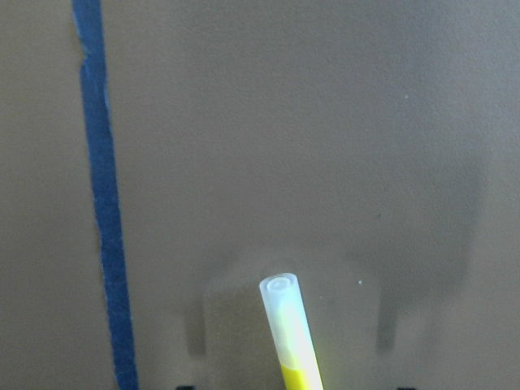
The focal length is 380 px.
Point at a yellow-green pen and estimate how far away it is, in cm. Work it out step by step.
Location: (279, 288)
Endpoints: (273, 338), (309, 329)
Apparent span = √((309 − 273)² + (338 − 329)²) = 37 px
Actual span ≈ 1.5 cm
Depth = focal length × actual span / apparent span = 380 × 1.5 / 37 = 15.4 cm
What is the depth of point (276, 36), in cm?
13.6
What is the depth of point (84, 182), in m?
0.147
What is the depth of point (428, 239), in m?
0.156
